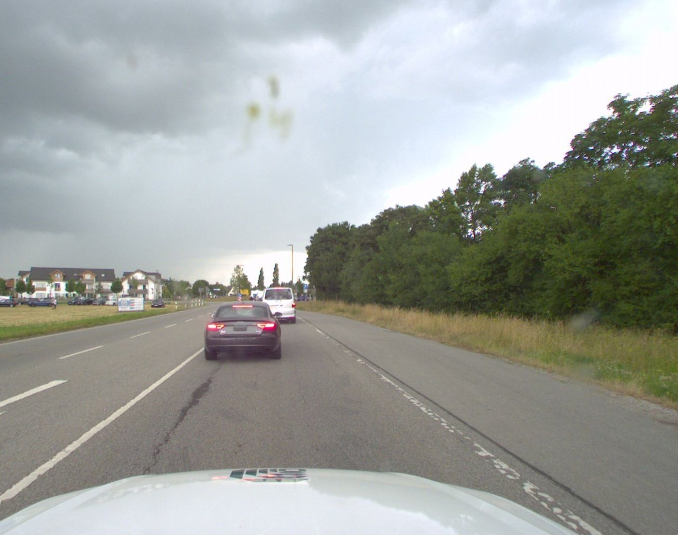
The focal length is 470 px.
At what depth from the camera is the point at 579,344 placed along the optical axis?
1345 centimetres

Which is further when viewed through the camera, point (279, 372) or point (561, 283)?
point (561, 283)

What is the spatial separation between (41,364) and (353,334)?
11555mm

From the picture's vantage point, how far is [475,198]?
141ft

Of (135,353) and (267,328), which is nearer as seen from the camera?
(267,328)

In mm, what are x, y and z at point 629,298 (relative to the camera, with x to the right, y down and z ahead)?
(10060, 1161, 18539)

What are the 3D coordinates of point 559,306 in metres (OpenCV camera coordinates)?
(9.30, 1.76, 22.12)

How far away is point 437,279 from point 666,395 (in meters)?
21.1

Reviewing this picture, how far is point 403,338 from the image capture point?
17646 millimetres

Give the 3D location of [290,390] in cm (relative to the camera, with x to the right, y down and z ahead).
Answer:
(-83, 195, 731)

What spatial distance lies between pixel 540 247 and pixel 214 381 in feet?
52.8

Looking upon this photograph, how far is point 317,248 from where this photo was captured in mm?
78995

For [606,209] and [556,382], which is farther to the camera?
[606,209]

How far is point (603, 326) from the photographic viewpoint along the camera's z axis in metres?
18.6

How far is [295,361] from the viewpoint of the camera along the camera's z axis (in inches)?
417

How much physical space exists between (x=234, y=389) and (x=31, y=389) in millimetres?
3544

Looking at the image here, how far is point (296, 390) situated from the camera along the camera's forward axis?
727 centimetres

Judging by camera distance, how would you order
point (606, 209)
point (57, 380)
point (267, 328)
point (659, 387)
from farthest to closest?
point (606, 209) > point (267, 328) > point (659, 387) > point (57, 380)

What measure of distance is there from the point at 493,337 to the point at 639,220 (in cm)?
521

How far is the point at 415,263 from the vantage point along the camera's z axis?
116ft

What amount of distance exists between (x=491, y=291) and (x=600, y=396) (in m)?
18.1

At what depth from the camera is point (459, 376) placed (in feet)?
30.1

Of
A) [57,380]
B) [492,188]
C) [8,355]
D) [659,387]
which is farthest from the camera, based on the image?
[492,188]
